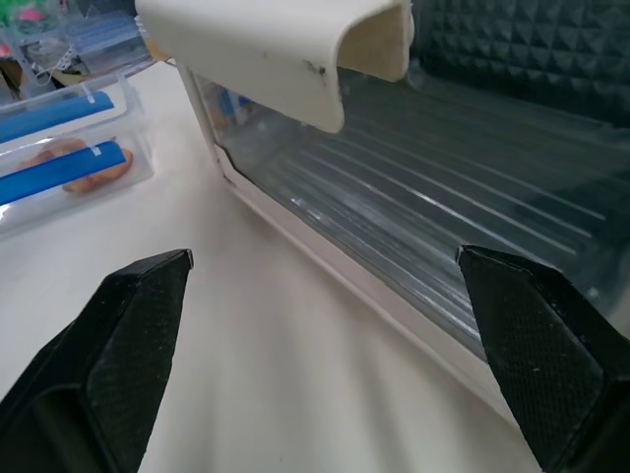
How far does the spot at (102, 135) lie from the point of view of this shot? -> That's 0.338 m.
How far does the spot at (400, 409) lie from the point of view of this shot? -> That's 0.179 m.
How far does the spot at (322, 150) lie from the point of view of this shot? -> That's 0.304 m.
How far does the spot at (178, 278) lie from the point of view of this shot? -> That's 0.094 m.
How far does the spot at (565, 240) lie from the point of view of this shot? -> That's 0.210 m.
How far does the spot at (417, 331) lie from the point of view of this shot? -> That's 0.181 m.
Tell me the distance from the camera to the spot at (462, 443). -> It's roughly 0.163 m from the lens.
